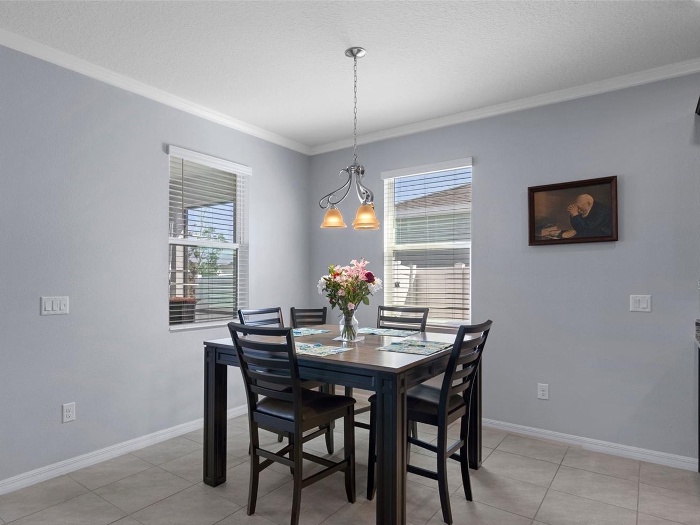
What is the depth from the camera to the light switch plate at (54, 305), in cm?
271.0
